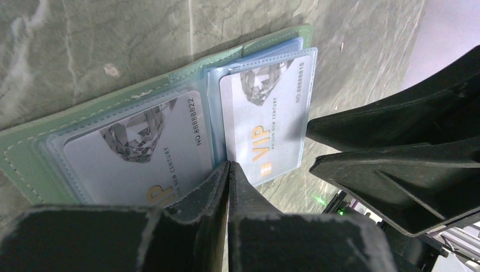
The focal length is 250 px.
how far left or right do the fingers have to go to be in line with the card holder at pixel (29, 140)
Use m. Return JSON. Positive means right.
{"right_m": -0.060}
